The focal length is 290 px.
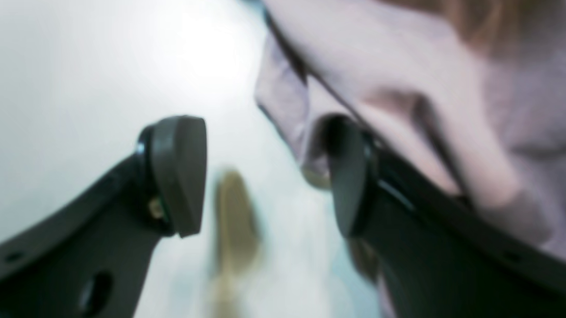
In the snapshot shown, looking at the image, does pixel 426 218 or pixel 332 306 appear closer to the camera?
pixel 426 218

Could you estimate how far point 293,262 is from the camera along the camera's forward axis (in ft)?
0.404

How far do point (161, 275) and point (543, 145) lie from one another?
0.169 meters

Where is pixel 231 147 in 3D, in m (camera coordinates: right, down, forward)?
(-0.023, -0.005, 0.127)

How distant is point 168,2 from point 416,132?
127 mm

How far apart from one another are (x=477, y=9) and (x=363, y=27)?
0.054 m

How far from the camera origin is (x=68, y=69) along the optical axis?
129 mm

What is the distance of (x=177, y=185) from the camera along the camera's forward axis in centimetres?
8.0

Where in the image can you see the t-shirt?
(427,76)

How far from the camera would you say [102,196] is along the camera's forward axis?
68mm

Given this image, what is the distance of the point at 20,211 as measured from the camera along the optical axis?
12.3 cm

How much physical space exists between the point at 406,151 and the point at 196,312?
0.110 meters

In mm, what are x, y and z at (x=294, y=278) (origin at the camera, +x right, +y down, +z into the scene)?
(5, 51, 122)

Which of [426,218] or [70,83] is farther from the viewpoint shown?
[70,83]

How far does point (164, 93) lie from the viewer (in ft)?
0.424

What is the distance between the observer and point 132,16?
13.3cm

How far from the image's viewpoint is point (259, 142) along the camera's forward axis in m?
0.128

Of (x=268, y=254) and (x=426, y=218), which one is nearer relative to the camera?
(x=426, y=218)
